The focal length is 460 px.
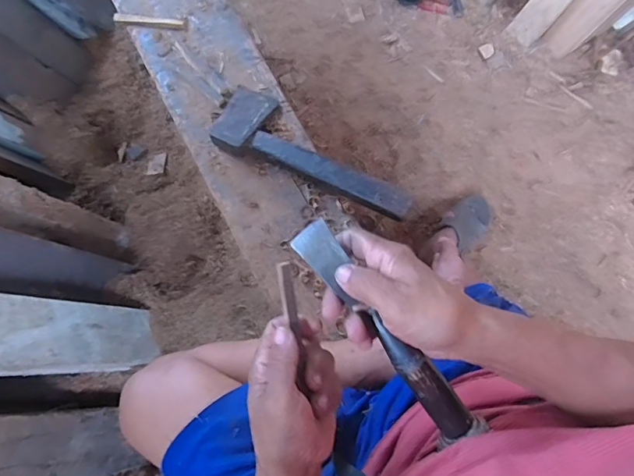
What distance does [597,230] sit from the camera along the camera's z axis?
1.26 meters

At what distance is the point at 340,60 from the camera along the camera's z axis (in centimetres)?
141.7

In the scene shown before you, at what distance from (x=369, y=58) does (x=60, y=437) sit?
1252 mm

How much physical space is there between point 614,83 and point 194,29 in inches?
49.53

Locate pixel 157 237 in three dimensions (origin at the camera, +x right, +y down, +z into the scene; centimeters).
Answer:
(-40.8, -0.1, 116.6)

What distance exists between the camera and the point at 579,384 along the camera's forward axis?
35.3 centimetres

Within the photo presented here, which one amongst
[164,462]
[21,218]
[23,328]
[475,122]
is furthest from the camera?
[475,122]

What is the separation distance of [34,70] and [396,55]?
3.324ft

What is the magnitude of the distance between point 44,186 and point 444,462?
1.10 metres

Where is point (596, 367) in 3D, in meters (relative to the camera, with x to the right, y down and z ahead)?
(0.212, 0.098, 0.346)

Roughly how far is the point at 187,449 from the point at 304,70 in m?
1.18

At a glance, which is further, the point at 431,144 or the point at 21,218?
the point at 431,144

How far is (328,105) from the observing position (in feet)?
4.59

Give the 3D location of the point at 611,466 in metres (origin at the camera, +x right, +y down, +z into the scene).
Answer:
(0.189, 0.146, 0.293)

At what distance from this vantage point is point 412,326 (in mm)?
336

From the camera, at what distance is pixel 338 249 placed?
1.277 ft

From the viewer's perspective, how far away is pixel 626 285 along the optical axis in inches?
48.50

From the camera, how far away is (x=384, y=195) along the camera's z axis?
656mm

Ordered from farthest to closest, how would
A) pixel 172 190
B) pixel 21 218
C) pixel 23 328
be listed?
1. pixel 172 190
2. pixel 21 218
3. pixel 23 328

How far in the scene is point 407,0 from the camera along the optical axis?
1425mm

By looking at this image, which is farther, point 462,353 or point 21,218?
point 21,218

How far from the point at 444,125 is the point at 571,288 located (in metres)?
0.58

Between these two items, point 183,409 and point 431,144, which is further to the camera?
point 431,144
